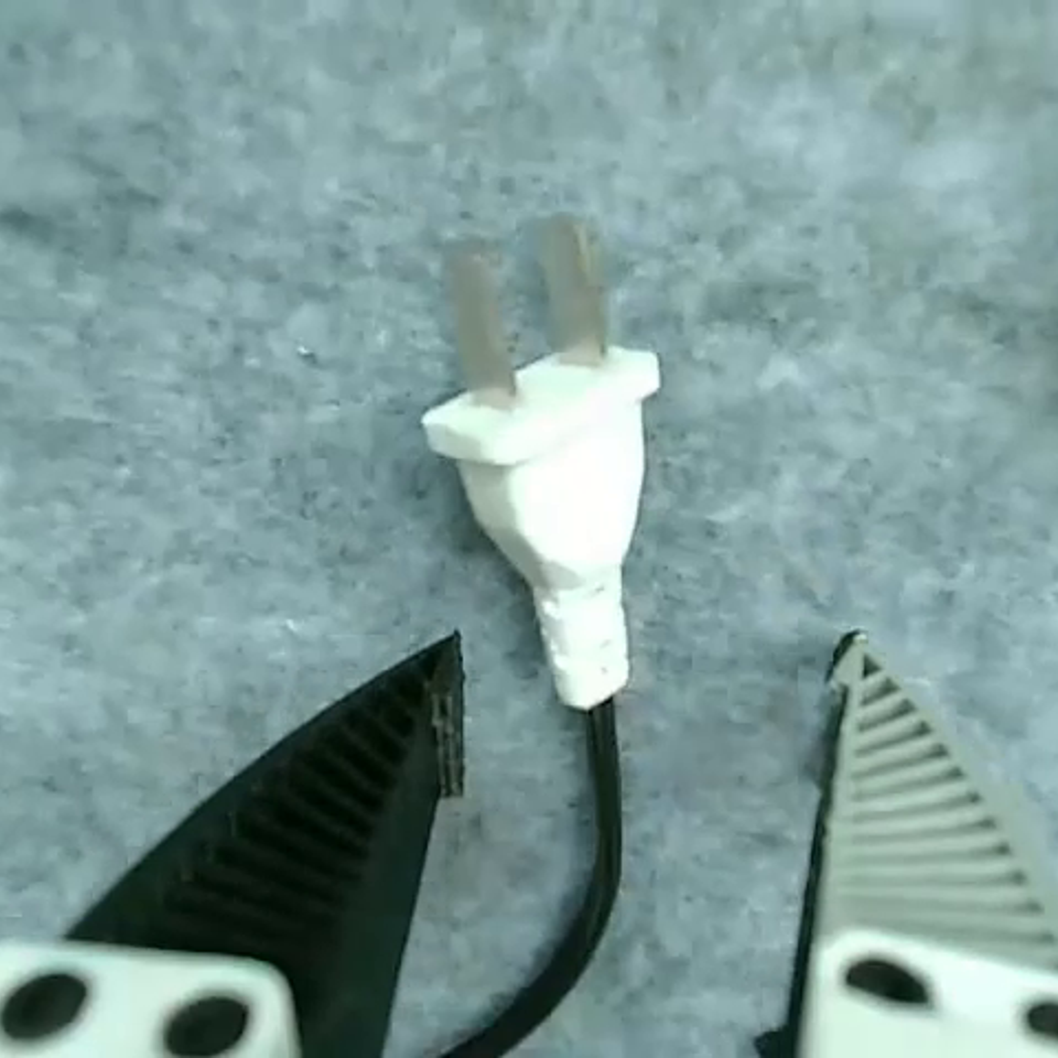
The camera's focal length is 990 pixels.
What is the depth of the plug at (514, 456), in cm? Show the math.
True span ≈ 2.3 cm
Opposite edges: (432, 447), (642, 470)
Span in the image = √((642 - 432)² + (470 - 447)²) = 211 px
Depth = focal length · true span / span in the image = 990 · 2.3 / 211 = 10.8 cm
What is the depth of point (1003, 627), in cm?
12.5
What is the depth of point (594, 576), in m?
0.109
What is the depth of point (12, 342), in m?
0.109
